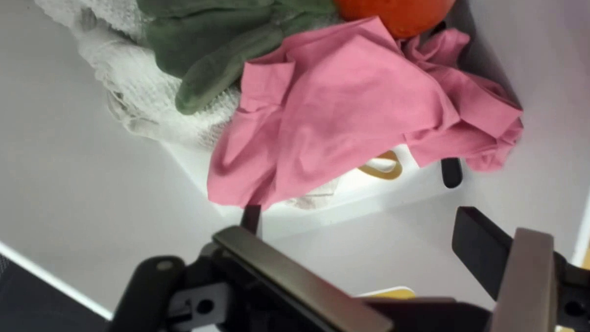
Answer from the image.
Q: distance camera the pink cloth @ (338,111)
A: 227 mm
Q: what depth is the spot at (71,314) at
A: 439 mm
Q: distance from the spot at (335,249) to the pink cloth @ (338,111)?
A: 222 mm
Q: How long would a straight line from the spot at (392,6) to the spot at (273,143) be?
A: 103 mm
Q: Is the spot at (17,306) nearer than 600 mm to the camera or not? Reply YES or NO.
A: YES
Q: Find the distance between the spot at (203,313) and the camera.
A: 110 mm
Q: Camera distance of the spot at (335,249)?
A: 407 mm
